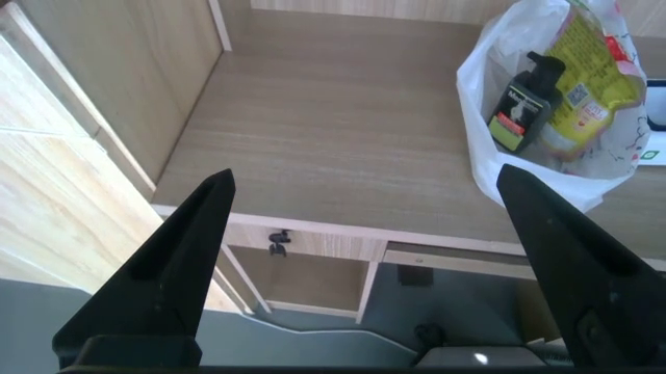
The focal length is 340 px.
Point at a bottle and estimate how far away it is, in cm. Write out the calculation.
Pixel: (531, 100)
Edge pixels: (502, 144), (556, 58)
Apparent span = sqrt((556 - 502)^2 + (144 - 58)^2) = 102 px
Real span: about 12.3 cm
Depth = focal length * real span / apparent span = 340 * 12.3 / 102 = 41.0 cm
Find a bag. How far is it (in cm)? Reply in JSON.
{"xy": [521, 31], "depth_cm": 51.9}
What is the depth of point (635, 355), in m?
0.072
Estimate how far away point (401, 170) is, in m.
0.451
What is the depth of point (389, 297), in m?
1.044
